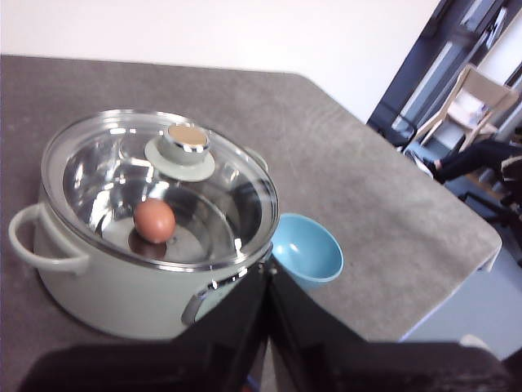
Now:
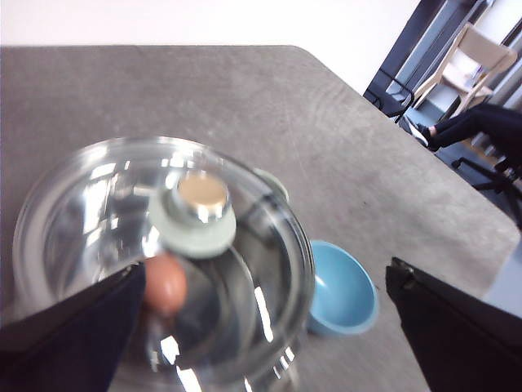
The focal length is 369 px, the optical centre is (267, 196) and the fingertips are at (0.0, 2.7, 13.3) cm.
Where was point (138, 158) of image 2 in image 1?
[142, 125]
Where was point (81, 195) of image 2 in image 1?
[97, 148]
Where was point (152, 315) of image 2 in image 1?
[146, 243]
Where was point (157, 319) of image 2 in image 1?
[149, 247]
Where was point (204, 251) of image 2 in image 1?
[188, 179]
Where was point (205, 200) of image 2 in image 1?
[189, 141]
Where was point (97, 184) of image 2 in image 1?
[109, 142]
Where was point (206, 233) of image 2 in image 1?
[190, 168]
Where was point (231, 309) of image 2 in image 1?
[211, 249]
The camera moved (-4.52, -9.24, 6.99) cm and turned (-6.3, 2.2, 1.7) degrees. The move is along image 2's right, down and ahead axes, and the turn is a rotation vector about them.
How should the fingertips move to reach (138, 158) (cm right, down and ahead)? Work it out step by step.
Same point in image 1: (142, 125)
Lens distortion: small
Without the rotation = (142, 125) rotated by (6.3, -2.2, -1.7) degrees = (119, 85)
Parallax in y = 85 - 158 = -73 px
Pixels from centre = 85 - 196 = -111 px
Depth = (focal length · move down - pixels from centre · move ahead) / parallax = (369 · (-9.24) - (-111) · 6.99) / (-73) = (-3409.56 - (-775.89)) / (-73) = -2633.67 / (-73) = 36.1 cm
Right of the camera = (x - centre x) · depth / focal length = (138 - 267) · 36.1 / 369 = -12.6 cm
Down from the camera = (y - centre y) · depth / focal length = (158 - 196) · 36.1 / 369 = -3.7 cm
From the fingertips = (right, down, depth) - fingertips = (-12.6, -3.7, 36.1) - (0.0, 2.7, 13.3) = (-12.6, -6.4, 22.8) cm
Between the fingers? no
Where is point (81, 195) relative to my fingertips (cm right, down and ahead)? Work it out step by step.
Same point in image 1: (97, 148)
Lens distortion: small
Without the rotation = (97, 148) rotated by (6.3, -2.2, -1.7) degrees = (74, 110)
Parallax in y = 110 - 195 = -85 px
Pixels from centre = 110 - 196 = -86 px
Depth = (focal length · move down - pixels from centre · move ahead) / parallax = (369 · (-9.24) - (-86) · 6.99) / (-85) = (-3409.56 - (-601.14)) / (-85) = -2808.42 / (-85) = 33.0 cm
Right of the camera ≈ -16.5 cm
Down from the camera ≈ -0.1 cm
From the fingertips = (right, down, depth) - fingertips = (-16.5, -0.1, 33.0) - (0.0, 2.7, 13.3) = (-16.5, -2.8, 19.7) cm
Between the fingers? no
